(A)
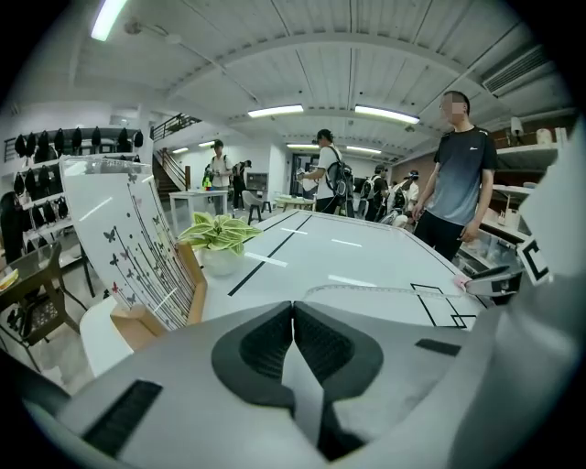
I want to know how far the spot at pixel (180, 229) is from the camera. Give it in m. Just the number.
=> 2.43
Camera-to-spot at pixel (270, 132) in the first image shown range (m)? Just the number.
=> 4.12
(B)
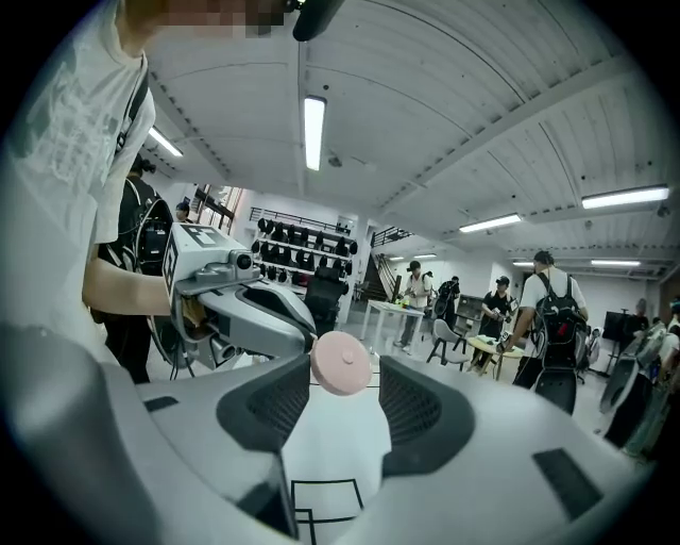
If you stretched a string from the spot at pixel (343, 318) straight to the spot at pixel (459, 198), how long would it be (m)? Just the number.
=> 3.50
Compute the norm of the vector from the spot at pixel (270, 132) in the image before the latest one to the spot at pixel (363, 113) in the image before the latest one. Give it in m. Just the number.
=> 3.07
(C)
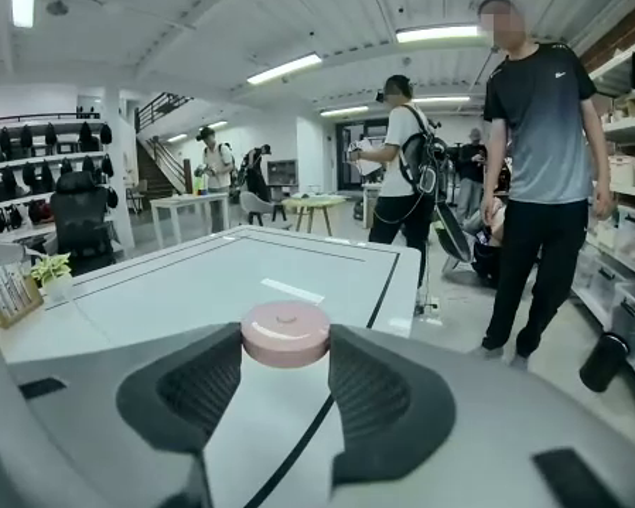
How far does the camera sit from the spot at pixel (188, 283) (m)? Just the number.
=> 0.36
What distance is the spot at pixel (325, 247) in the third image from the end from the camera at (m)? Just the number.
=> 0.31
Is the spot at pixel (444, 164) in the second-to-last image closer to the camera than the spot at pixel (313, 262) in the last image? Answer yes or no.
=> No
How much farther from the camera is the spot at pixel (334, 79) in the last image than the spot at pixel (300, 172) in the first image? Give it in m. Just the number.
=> 1.88
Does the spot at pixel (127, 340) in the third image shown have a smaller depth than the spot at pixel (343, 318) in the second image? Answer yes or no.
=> Yes
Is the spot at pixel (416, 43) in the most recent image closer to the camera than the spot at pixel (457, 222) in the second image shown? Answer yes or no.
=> Yes
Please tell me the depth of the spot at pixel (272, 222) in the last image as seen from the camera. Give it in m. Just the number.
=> 2.38
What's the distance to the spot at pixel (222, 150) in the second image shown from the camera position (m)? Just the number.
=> 2.18
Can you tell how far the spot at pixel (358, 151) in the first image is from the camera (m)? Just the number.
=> 4.52
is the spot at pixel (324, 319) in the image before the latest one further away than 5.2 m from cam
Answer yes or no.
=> No
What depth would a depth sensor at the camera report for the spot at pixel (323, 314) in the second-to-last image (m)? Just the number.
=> 2.12
